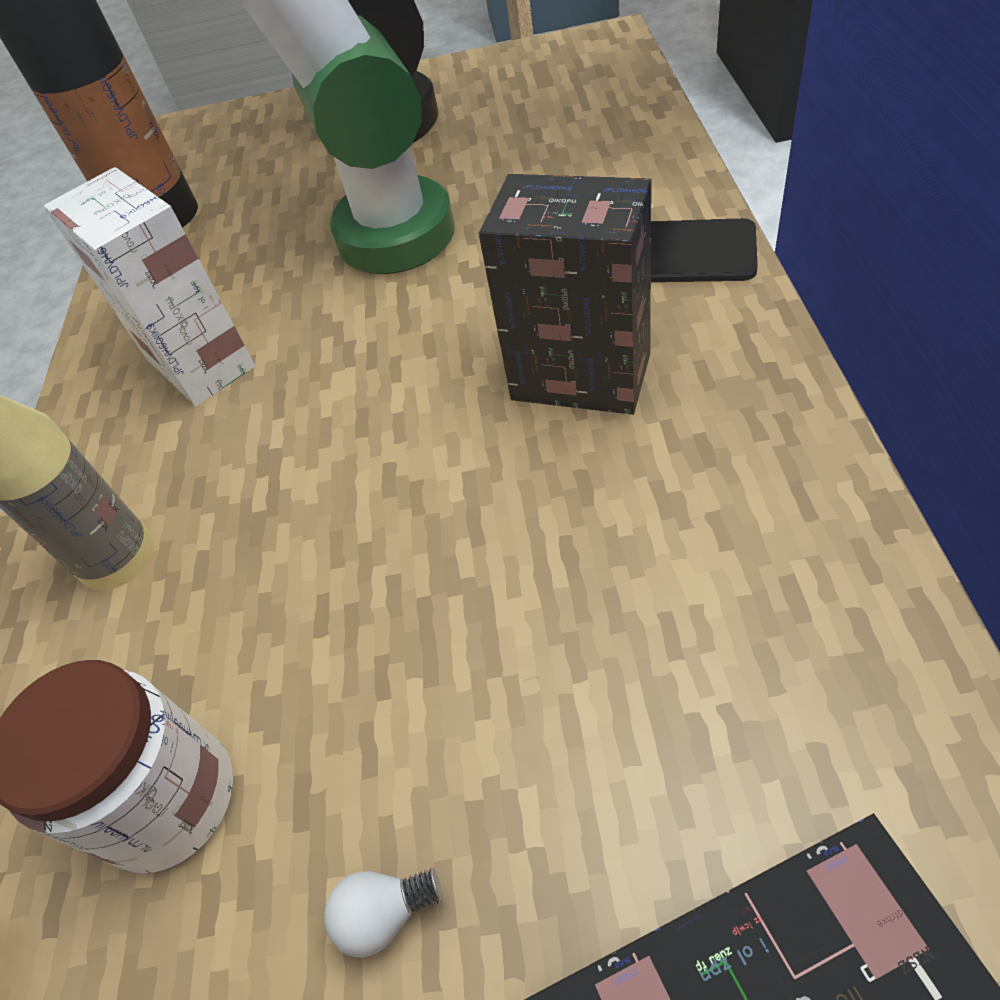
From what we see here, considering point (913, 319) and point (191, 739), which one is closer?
point (191, 739)

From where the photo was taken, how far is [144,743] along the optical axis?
14.89 inches

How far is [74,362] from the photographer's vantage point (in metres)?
0.722

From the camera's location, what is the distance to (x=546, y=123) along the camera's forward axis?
853 millimetres

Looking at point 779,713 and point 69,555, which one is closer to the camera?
point 779,713

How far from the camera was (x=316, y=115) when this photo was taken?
611 mm

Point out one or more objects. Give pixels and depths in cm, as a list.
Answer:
- box (153, 282): 58.0 cm

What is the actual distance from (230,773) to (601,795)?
21.1cm

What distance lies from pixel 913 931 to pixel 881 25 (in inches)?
35.54

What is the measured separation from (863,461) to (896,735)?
0.189 m

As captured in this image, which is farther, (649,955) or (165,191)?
(165,191)

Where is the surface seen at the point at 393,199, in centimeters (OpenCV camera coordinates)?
(-9.4, -26.4, 69.8)

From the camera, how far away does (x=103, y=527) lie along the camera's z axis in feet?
1.721

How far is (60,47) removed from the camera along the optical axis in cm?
67.9

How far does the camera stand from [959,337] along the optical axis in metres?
0.818

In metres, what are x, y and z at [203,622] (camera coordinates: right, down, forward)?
(-0.198, 0.082, 0.531)

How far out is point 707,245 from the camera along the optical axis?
67.8 centimetres

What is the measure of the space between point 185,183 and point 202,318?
29.7 cm
